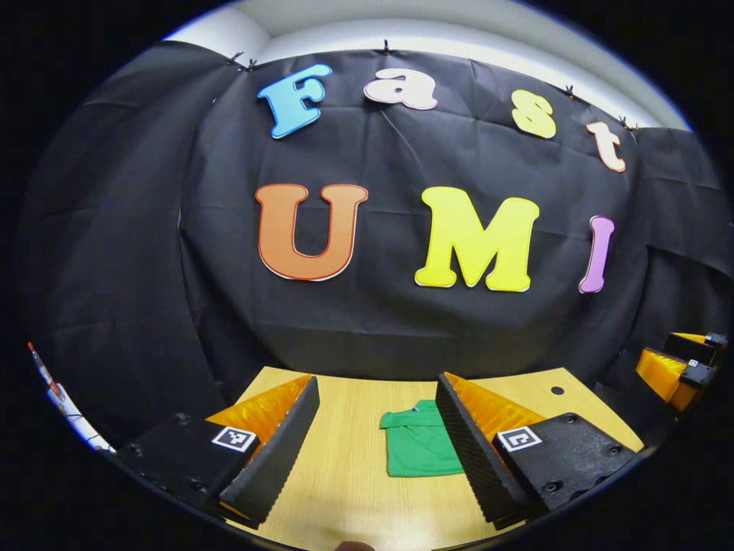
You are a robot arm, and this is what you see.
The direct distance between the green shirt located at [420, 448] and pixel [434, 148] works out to 85 cm.
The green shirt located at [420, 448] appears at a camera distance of 40 cm.
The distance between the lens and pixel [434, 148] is 57 cm.
